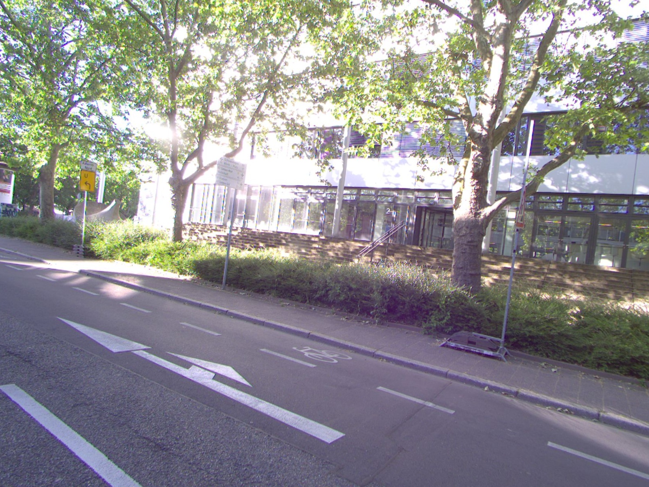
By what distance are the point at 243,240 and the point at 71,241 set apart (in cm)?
786

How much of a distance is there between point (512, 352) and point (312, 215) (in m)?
24.2

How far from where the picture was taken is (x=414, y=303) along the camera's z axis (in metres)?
8.42

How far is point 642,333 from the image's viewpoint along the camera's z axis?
7047mm

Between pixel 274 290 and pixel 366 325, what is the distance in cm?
328

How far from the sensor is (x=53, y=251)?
17.2 metres

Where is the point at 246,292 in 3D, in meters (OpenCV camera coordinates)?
(-2.14, 1.31, 11.16)

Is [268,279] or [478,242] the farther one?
[268,279]

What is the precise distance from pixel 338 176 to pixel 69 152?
14.6 metres

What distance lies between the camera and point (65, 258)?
15035 mm

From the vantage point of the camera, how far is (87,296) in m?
8.62

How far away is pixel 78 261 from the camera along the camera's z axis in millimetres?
14274

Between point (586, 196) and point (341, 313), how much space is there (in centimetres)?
1483

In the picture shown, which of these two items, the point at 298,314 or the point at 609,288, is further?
the point at 609,288

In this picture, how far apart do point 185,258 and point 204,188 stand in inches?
831

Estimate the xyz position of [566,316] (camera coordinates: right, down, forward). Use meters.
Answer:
(4.82, 1.39, 7.69)

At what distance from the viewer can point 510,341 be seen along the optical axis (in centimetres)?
733

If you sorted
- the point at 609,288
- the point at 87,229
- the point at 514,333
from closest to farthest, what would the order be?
the point at 514,333 → the point at 609,288 → the point at 87,229

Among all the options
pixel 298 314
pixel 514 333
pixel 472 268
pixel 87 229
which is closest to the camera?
pixel 514 333

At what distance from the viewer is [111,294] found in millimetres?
9260

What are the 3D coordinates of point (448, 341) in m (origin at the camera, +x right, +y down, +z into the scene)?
(2.46, 1.85, 7.75)

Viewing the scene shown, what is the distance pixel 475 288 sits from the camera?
841 centimetres
